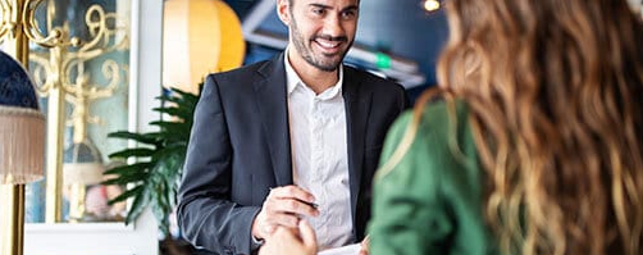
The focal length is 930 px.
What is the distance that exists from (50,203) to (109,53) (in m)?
0.57

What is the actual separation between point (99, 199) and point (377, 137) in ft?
5.72

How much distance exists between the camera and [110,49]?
131 inches

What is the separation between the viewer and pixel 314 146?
1.86 meters

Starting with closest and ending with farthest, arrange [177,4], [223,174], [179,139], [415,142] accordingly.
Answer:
[415,142]
[223,174]
[179,139]
[177,4]

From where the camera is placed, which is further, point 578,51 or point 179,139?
point 179,139

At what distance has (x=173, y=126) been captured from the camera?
2975 millimetres

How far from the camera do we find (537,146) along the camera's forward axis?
30.3 inches

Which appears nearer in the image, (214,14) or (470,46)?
(470,46)

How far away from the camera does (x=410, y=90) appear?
10702 millimetres

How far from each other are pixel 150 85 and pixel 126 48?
17 centimetres

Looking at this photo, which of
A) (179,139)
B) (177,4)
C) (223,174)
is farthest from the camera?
(177,4)

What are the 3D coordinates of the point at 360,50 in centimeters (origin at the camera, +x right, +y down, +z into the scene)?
(39, -77, 923)

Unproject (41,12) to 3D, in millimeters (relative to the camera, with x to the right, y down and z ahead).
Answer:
(-973, -401, 3230)

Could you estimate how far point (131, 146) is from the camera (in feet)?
10.9

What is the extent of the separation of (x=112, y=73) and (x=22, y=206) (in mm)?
1551

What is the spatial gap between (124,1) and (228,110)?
1.62 metres

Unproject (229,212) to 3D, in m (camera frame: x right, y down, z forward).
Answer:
(-0.16, 0.15, 1.62)

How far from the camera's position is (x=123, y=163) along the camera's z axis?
3.39m

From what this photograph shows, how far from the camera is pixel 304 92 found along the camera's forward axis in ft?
6.27

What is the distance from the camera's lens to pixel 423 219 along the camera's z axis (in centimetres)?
79

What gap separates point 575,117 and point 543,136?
0.04 meters

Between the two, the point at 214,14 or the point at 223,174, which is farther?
the point at 214,14
